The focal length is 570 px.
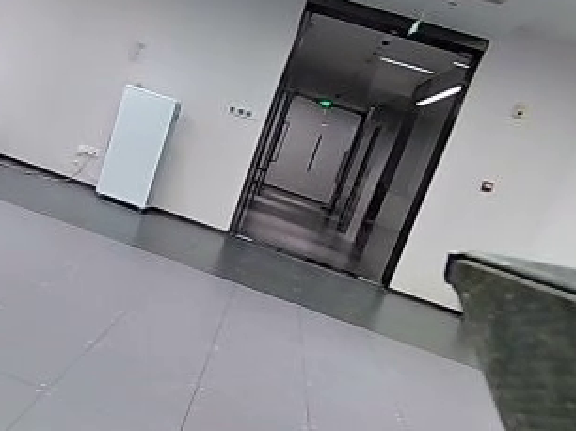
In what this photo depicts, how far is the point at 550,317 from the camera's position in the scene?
0.075 m

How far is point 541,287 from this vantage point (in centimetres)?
7.7

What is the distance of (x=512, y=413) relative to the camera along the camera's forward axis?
0.272 feet

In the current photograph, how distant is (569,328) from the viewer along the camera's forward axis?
0.071m

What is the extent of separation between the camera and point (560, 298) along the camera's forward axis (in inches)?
2.90

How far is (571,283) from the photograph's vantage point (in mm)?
74
